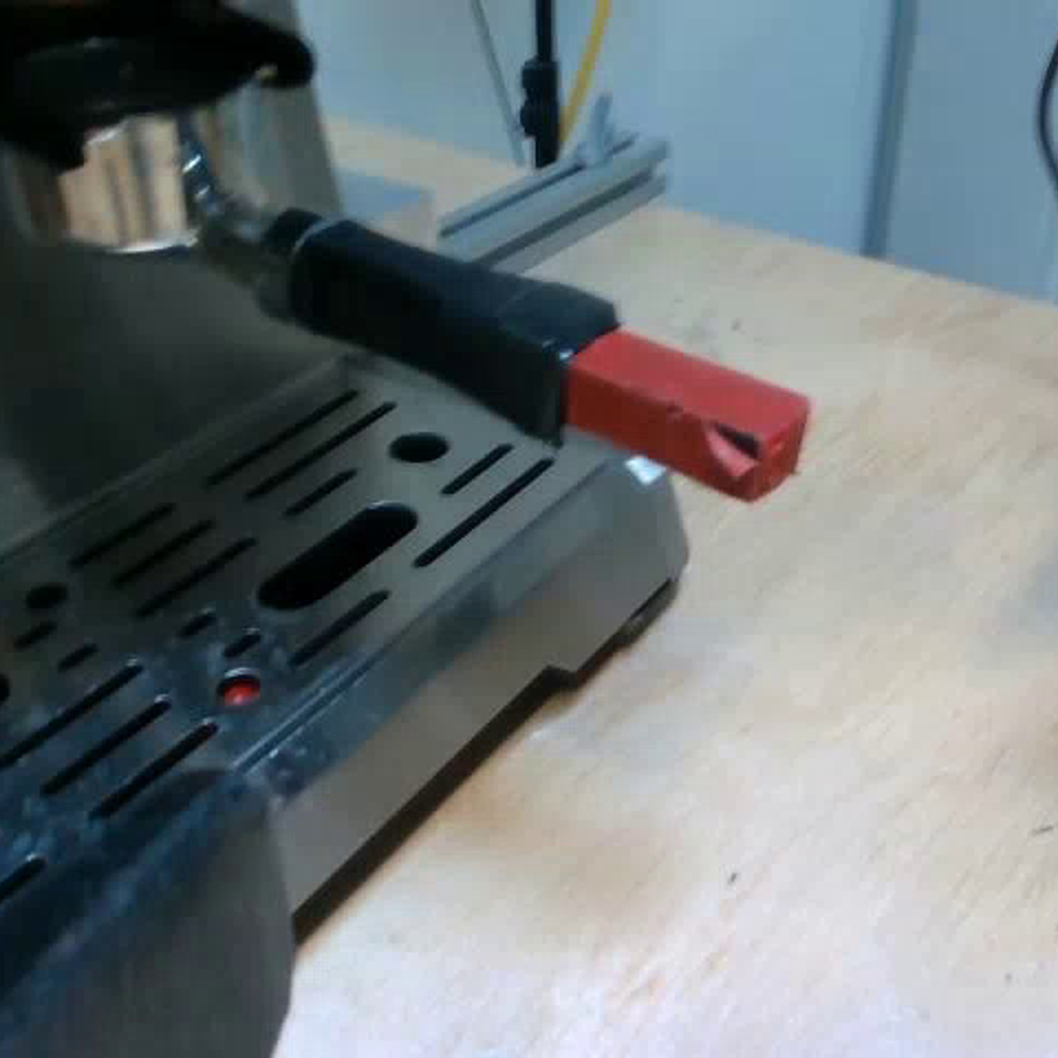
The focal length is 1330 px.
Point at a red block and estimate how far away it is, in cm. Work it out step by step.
Pixel: (699, 417)
Opposite edges: (569, 373), (797, 456)
Apparent size = √((797 − 569)² + (456 − 373)²) = 243 px
Real size ≈ 4.8 cm
Depth = focal length × real size / apparent size = 1330 × 4.8 / 243 = 26.3 cm
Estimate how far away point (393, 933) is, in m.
0.34
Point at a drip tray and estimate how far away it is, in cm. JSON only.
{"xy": [322, 596], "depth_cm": 37.0}
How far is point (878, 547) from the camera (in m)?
0.48
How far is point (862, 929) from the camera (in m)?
0.34
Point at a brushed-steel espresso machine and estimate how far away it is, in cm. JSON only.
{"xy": [263, 563], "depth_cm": 36.8}
